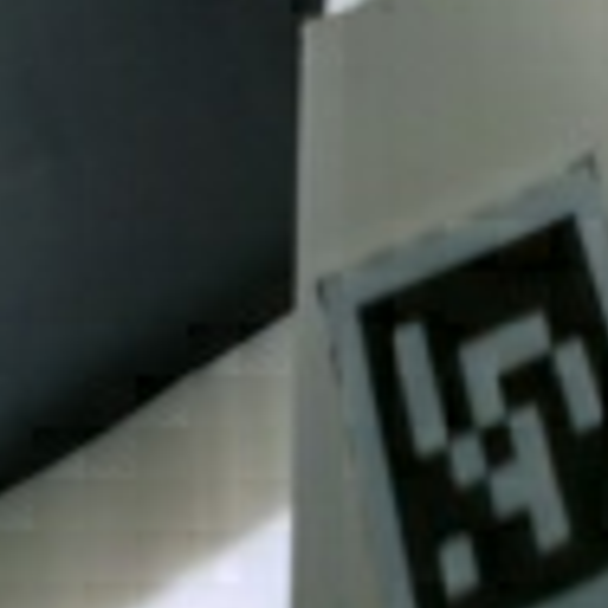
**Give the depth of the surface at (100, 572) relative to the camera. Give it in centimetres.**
20.8 centimetres

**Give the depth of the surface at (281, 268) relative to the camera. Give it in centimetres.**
21.2 centimetres

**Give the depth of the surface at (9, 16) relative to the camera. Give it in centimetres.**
18.4 centimetres

